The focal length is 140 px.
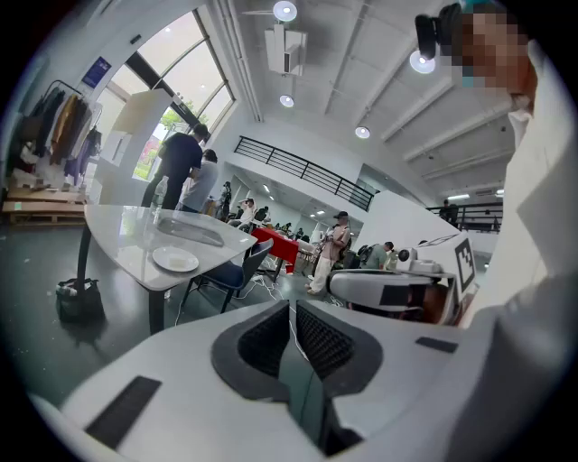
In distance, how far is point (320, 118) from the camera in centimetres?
481.9

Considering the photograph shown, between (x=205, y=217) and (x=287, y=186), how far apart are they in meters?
4.18

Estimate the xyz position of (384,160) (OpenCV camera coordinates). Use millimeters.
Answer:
(4085, -3109, 4860)

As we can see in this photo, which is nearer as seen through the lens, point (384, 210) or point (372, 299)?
point (372, 299)

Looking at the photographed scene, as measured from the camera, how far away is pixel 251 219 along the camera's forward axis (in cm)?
376.9

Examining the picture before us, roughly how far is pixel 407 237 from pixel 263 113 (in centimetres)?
698.7

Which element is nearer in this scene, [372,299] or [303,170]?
[372,299]

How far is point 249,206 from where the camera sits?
12.262 ft

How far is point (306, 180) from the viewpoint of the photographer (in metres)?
4.92

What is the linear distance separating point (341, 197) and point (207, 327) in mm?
5553

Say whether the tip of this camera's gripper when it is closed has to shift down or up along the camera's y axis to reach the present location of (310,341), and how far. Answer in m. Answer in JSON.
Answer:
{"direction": "down", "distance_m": 0.026}

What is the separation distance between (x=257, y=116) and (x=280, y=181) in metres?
3.13

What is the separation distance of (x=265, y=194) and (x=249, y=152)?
2339mm

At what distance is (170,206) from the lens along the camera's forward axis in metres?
1.21

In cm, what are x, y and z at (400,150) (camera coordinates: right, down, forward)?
(498.8, -368.6, 463.6)

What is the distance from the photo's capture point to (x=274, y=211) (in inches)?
275.65

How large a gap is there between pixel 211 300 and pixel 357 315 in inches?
59.34

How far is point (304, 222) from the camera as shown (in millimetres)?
7145

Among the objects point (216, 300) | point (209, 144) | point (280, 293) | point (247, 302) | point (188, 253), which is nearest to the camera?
point (188, 253)

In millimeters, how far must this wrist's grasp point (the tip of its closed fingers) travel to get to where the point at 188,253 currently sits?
511

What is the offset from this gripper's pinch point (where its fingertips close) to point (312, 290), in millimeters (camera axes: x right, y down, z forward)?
(415, 1114, 2435)

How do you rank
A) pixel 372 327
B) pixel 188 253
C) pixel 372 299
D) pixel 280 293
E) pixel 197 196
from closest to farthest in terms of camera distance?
pixel 372 327, pixel 372 299, pixel 188 253, pixel 197 196, pixel 280 293

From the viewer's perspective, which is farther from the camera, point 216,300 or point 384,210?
point 384,210

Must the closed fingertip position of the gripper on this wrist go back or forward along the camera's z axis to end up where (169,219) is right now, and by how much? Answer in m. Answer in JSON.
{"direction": "forward", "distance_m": 0.540}

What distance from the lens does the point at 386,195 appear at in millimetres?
4062

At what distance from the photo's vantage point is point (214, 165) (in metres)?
1.75

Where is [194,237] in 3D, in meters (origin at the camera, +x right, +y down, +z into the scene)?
(-0.497, 0.034, 0.621)
